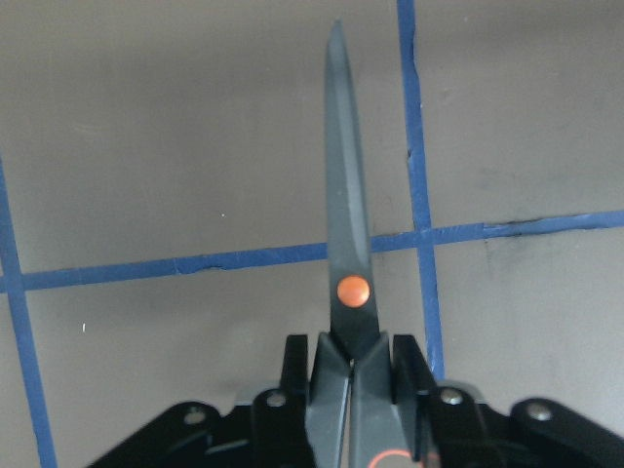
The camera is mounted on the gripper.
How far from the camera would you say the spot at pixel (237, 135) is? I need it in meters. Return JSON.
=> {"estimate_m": 0.261}
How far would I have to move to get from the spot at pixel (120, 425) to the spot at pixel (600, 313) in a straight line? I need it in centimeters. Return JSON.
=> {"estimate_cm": 30.3}
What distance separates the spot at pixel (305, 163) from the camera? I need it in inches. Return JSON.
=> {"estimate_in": 10.4}
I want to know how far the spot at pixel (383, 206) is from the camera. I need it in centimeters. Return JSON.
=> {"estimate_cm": 26.9}
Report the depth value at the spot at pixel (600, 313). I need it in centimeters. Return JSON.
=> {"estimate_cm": 28.1}
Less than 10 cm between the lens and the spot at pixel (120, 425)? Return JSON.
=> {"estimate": false}
